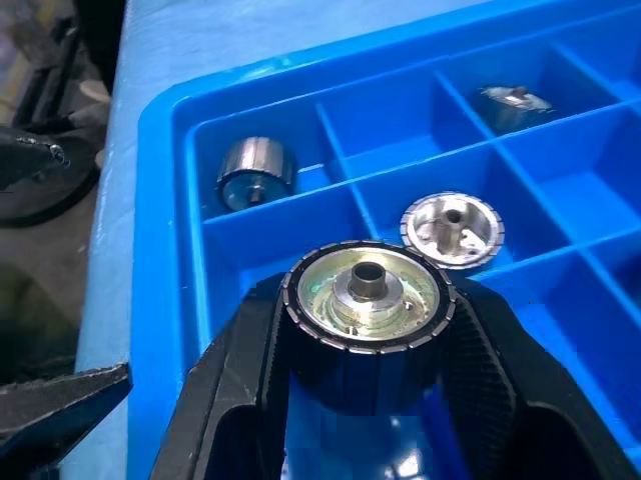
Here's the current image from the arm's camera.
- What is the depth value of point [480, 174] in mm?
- 154 millimeters.
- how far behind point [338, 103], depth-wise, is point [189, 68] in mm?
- 125 millimeters.
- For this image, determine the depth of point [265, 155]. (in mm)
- 156 millimeters.
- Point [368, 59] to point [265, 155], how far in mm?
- 56 millimeters.
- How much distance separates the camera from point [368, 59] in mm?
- 158 millimeters.
